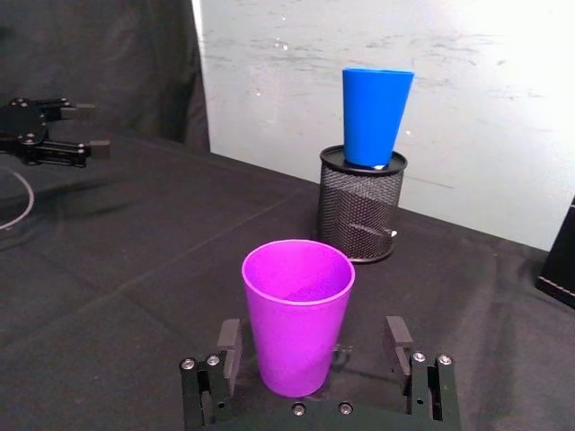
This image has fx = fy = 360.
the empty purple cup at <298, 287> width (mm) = 52
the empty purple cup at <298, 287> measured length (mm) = 94
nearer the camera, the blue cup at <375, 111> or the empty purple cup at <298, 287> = empty purple cup
